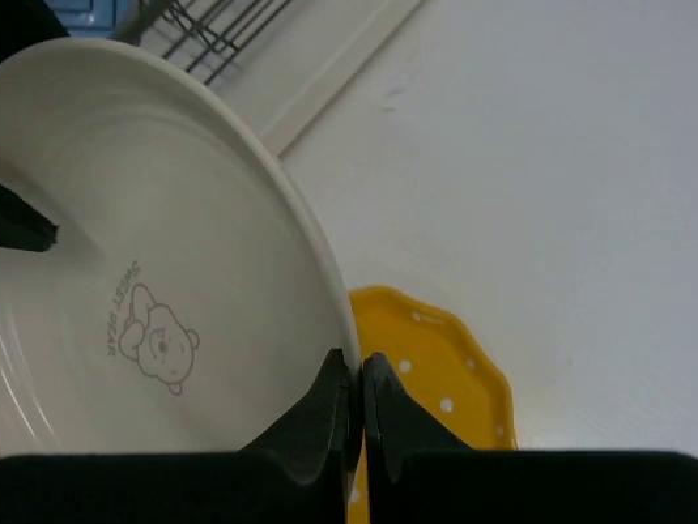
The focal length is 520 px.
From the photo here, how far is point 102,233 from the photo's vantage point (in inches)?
7.65

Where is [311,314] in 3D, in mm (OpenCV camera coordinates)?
(-11, 16, 156)

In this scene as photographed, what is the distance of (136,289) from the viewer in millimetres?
192

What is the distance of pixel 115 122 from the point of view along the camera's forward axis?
173mm

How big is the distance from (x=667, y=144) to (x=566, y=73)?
0.298 ft

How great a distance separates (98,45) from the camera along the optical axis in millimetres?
151

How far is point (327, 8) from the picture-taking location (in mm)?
440

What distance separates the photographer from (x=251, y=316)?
16.9 cm

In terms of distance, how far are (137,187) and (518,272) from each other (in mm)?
250

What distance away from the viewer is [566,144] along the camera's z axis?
0.369m

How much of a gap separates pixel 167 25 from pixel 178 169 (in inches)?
14.07

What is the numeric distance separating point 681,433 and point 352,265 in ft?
0.761

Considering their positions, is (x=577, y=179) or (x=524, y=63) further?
(x=524, y=63)

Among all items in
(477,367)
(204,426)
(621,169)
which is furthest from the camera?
(621,169)

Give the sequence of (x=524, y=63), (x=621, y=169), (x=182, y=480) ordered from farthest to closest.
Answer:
1. (x=524, y=63)
2. (x=621, y=169)
3. (x=182, y=480)

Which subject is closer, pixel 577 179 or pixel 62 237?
pixel 62 237

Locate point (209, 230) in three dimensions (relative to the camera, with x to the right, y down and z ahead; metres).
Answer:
(-0.046, -0.010, 0.171)

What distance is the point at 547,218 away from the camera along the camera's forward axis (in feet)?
1.158

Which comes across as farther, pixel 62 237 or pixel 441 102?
pixel 441 102

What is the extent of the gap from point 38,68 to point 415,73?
0.308 metres

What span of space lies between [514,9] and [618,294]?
248 millimetres

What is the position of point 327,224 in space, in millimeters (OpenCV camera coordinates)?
(-16, -28, 386)

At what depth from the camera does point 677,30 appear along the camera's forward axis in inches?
15.06
